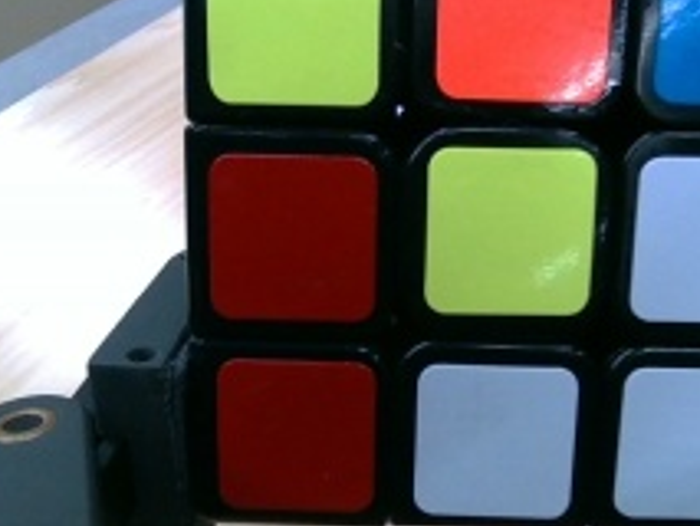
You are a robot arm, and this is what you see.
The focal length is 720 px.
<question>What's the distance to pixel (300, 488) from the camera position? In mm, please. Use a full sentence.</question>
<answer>Along the camera's viewing axis, pixel (300, 488) is 78 mm out.</answer>
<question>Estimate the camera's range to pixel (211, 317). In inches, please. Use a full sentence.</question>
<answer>In camera coordinates, pixel (211, 317) has a depth of 3.0 in.</answer>
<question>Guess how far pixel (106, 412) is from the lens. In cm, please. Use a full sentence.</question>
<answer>Pixel (106, 412) sits 7.5 cm from the camera.</answer>
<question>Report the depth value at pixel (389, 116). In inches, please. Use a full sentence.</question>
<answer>Pixel (389, 116) sits 2.8 in from the camera.</answer>
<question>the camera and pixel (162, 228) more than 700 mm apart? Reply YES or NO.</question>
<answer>NO</answer>
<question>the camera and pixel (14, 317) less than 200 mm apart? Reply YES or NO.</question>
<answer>NO</answer>
